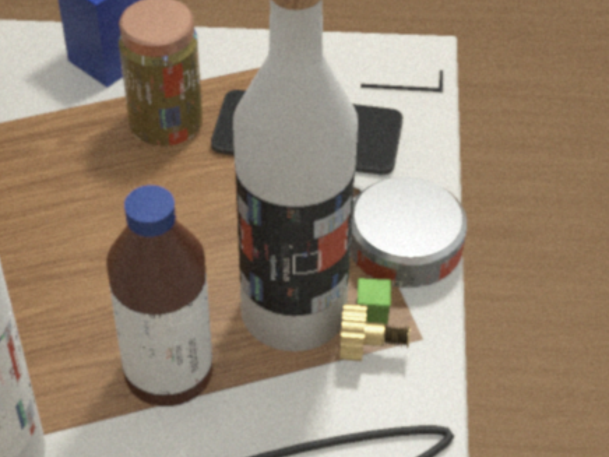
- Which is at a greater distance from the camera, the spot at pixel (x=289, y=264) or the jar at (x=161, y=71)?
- The jar at (x=161, y=71).
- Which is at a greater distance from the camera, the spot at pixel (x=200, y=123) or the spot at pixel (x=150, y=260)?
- The spot at pixel (x=200, y=123).
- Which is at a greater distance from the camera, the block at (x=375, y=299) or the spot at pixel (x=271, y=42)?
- The block at (x=375, y=299).
